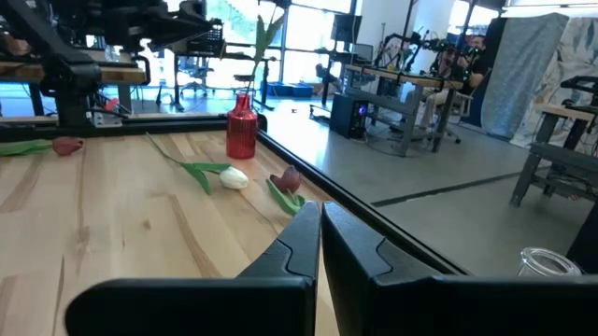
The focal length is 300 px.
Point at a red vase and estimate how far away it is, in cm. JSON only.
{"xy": [241, 127], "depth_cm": 59.3}
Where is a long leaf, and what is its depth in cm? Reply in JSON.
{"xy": [287, 205], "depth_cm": 44.0}
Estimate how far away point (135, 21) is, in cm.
45.4
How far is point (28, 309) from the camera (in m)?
0.254
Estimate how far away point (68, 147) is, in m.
0.531
